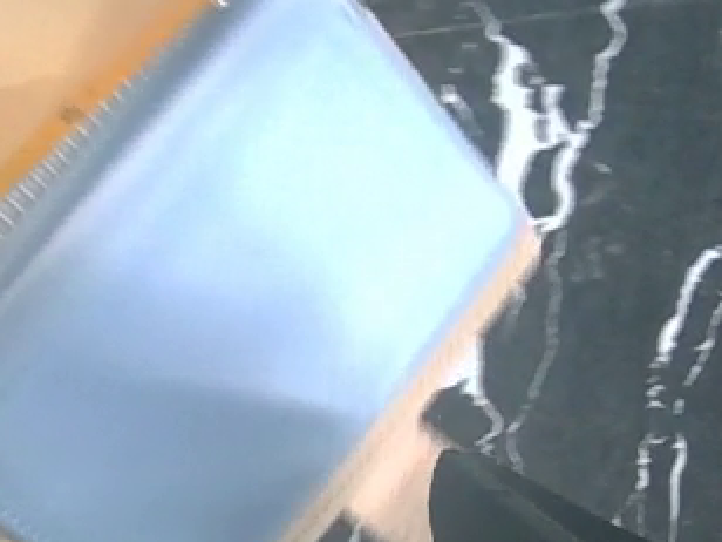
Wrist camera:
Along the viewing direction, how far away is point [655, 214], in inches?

about 8.5 in

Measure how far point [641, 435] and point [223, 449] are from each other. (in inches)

about 4.0 in

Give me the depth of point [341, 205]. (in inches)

about 6.6 in

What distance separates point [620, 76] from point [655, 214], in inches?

about 1.1 in

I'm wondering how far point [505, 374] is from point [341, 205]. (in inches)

about 2.2 in

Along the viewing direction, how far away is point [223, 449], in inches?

about 6.4 in

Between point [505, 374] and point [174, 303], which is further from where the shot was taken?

point [505, 374]

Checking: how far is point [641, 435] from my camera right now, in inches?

about 8.9 in

